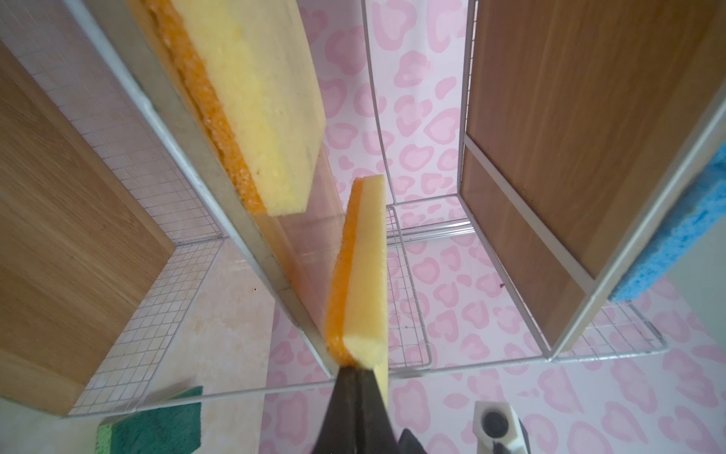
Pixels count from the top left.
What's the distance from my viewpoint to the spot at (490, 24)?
approximately 20 centimetres
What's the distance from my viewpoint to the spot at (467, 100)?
approximately 26 centimetres
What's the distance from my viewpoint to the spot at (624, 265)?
approximately 12 centimetres
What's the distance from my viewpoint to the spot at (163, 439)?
approximately 29 centimetres
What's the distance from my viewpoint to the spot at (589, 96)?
approximately 12 centimetres
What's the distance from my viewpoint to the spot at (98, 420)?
approximately 25 centimetres
